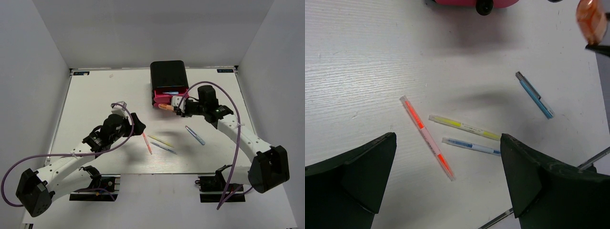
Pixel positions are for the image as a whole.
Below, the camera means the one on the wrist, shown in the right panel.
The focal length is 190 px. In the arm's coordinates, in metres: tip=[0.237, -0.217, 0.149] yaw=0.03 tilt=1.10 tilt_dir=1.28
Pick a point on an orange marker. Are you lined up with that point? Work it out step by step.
Orange marker: at (415, 116)
Spot straight below the gripper: (399, 138)
Gap right in the picture: about 0.020 m
Gap up in the picture: about 0.031 m
Picture right, in the arm's axes = (cos(yaw), sin(yaw)) = (cos(0.03), sin(0.03)) = (1.000, 0.030)
Picture up, in the arm's axes = (-sin(yaw), cos(yaw)) = (-0.030, 1.000)
Move = gap right * picture right + gap up * picture up = 0.020 * (1.000, 0.030) + 0.031 * (-0.030, 1.000) = (0.019, 0.032) m
Target = tip + move = (0.237, -0.217) + (0.019, 0.032) = (0.256, -0.185) m
Length of the move = sqrt(0.019^2 + 0.032^2) = 0.037 m
Lined up (within 0.02 m)? 0.037 >= 0.02, so no
